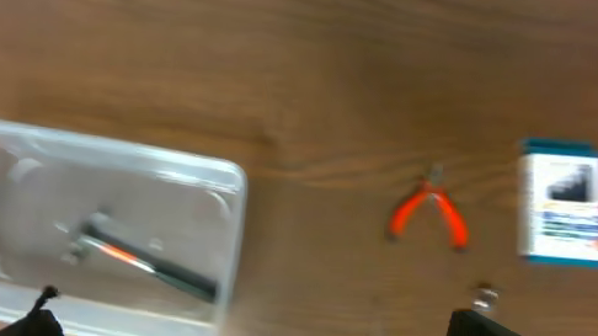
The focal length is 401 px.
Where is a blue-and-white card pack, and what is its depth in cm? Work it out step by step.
Pixel: (565, 205)
Edges: (565, 141), (565, 263)
Size in pixels = 263 - 141 = 122 px
Physical size ≈ 14.2 cm
Depth = focal length · physical size / size in pixels = 401 · 14.2 / 122 = 46.7 cm
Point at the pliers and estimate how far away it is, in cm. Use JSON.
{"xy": [452, 221], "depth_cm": 45.8}
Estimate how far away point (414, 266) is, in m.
0.46
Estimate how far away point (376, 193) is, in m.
0.47
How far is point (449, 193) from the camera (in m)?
0.47
